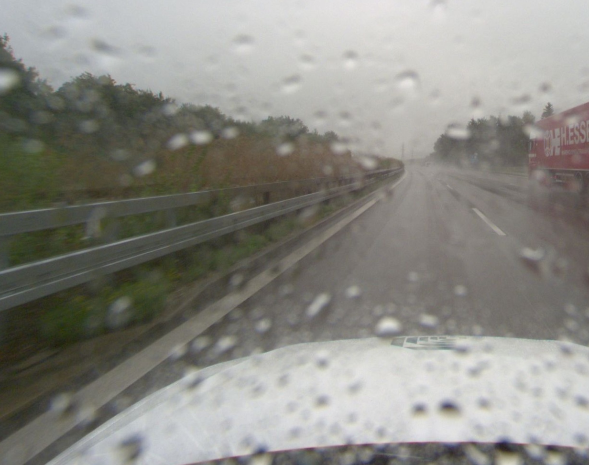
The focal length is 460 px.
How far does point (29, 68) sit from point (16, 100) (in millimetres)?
4229

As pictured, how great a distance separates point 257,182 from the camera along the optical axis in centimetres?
1154

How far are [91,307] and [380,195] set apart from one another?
19228 millimetres

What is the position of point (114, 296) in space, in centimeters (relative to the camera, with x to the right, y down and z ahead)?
(-168, 58, 545)

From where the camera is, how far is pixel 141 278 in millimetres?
6031

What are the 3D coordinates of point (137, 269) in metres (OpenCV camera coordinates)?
(-1.91, 0.42, 6.98)

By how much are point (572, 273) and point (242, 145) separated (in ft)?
26.9

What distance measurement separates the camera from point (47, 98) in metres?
41.8

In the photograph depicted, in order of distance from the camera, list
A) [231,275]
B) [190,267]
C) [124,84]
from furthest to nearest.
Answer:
1. [124,84]
2. [190,267]
3. [231,275]

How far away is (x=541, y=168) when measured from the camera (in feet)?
82.8

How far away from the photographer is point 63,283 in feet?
16.7

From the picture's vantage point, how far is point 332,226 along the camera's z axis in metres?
11.7

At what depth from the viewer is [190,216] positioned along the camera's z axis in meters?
7.89

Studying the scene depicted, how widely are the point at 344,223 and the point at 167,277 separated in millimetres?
6950

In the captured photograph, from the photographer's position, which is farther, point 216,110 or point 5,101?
point 216,110

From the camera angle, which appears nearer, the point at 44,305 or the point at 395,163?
the point at 44,305

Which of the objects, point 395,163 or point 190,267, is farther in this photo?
point 395,163

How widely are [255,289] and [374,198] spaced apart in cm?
1547

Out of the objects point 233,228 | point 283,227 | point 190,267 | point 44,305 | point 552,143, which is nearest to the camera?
point 44,305

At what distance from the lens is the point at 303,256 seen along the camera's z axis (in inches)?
325

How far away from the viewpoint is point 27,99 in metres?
41.2

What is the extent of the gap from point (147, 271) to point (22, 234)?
138cm

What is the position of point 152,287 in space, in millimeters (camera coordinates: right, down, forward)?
(-1439, 538, 5804)
